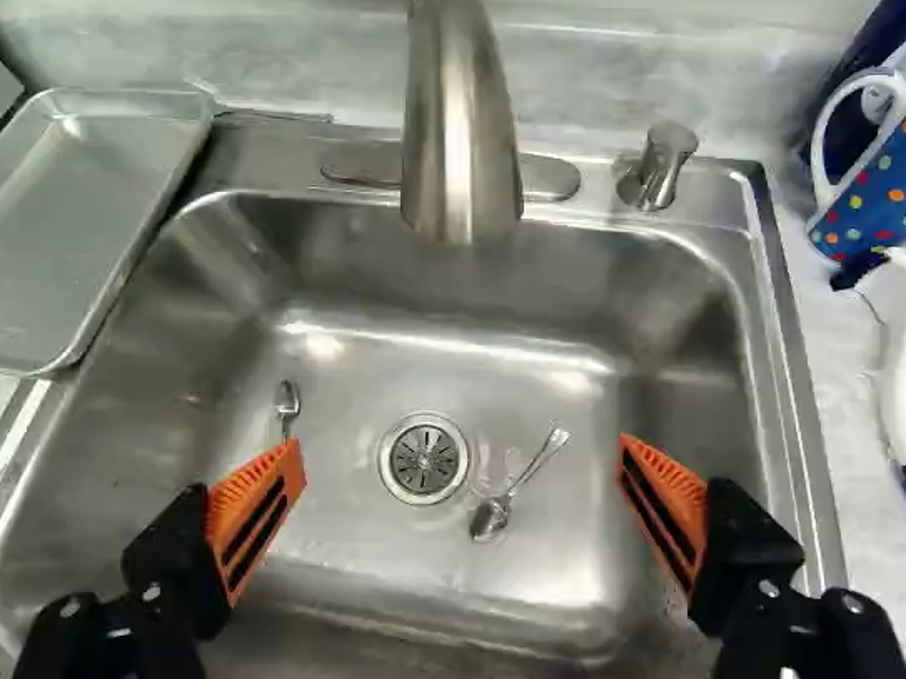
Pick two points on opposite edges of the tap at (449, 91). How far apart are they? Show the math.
True size: about 4.1 cm
Endpoints: (406, 91), (508, 91)
Apparent size = 508 - 406 = 102 px
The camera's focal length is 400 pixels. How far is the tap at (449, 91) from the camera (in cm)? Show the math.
Depth = focal length * true size / apparent size = 400 * 4.1 / 102 = 16.1 cm
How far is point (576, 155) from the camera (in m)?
0.40
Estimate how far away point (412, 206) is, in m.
0.16
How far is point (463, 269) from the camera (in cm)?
44.7
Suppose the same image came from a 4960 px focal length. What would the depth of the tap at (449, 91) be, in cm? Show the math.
Depth = focal length * true size / apparent size = 4960 * 4.1 / 102 = 199.4 cm
